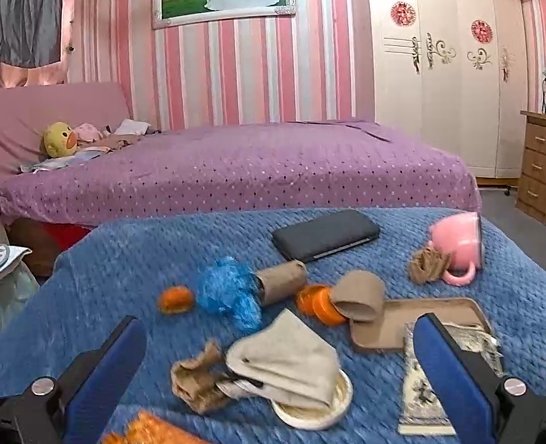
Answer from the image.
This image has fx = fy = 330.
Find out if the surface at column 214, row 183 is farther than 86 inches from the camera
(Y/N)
N
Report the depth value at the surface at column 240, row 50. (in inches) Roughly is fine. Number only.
105
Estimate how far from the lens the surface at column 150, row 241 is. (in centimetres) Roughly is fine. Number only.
48
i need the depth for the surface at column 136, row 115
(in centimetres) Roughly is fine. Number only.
288
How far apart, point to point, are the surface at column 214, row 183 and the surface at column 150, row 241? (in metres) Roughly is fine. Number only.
0.61
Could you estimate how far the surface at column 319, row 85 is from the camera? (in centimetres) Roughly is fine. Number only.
279
